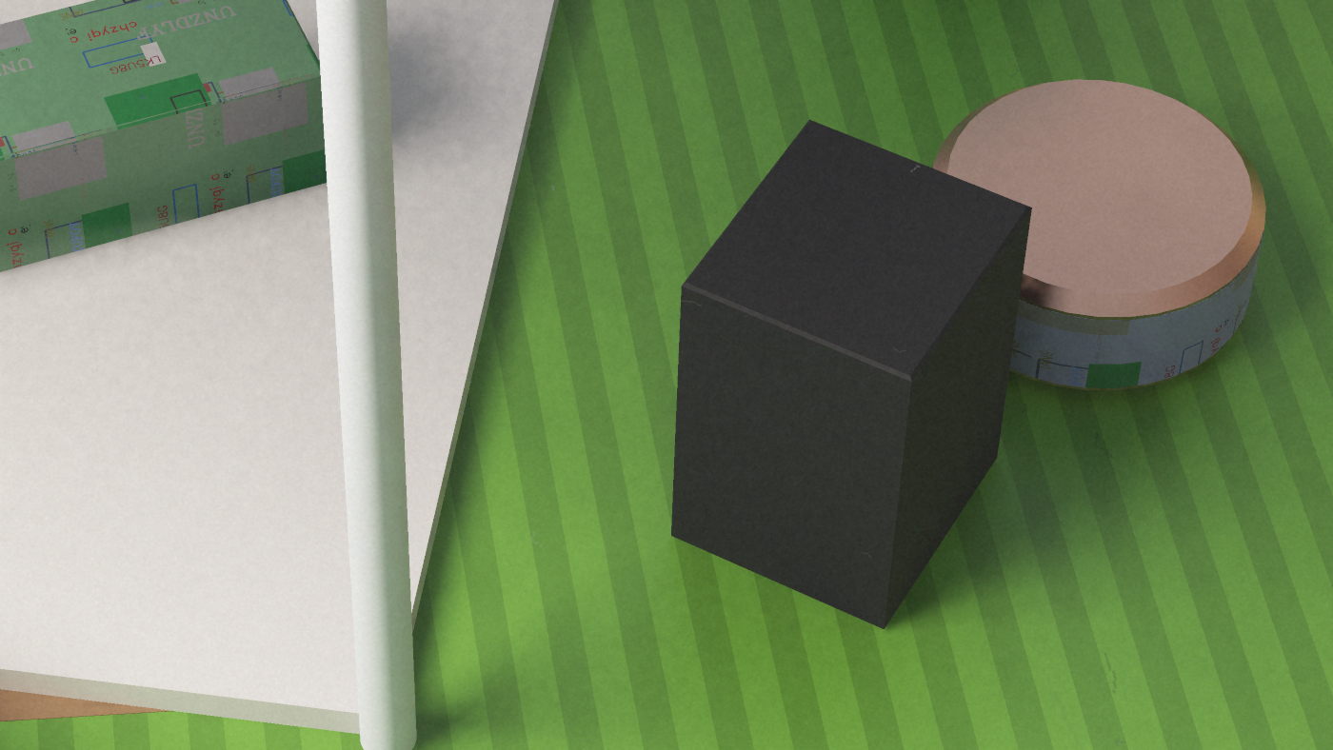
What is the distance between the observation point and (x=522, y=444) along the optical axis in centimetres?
91.6

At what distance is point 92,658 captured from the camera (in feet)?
2.81

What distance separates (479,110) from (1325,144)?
22.8 cm

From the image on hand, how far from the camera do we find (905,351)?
2.685 feet

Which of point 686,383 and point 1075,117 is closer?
point 686,383

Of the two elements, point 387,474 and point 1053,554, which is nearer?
point 387,474

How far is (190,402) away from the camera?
2.991ft

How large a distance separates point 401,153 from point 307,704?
0.18 m

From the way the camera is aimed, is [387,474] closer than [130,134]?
Yes

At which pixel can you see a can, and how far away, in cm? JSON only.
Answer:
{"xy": [1117, 228], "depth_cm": 92.3}

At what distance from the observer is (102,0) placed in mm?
951

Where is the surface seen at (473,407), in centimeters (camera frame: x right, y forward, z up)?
(-4.8, 92.4, -0.8)

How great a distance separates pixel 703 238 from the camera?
0.97m

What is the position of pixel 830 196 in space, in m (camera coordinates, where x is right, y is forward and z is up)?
(0.038, 0.851, 0.041)

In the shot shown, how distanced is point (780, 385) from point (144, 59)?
204 mm

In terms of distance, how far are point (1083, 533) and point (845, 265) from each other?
0.11 meters

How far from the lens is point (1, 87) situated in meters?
0.93

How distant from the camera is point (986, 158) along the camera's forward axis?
938 mm
